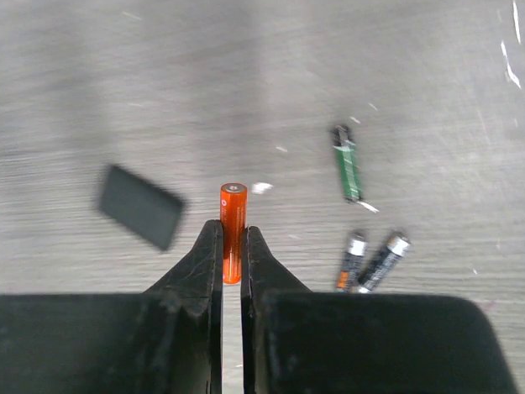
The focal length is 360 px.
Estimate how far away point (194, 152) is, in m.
0.233
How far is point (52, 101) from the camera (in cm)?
25.0
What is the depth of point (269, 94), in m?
0.212
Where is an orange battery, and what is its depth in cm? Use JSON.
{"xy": [233, 191], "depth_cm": 13.5}
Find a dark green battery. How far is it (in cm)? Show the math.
Location: (345, 146)
Edge pixels: (340, 124), (354, 203)
Size in pixels = √((354 - 340)² + (203 - 124)²) = 80 px
Physical size ≈ 4.6 cm
Depth = focal length · physical size / size in pixels = 360 · 4.6 / 80 = 20.7 cm
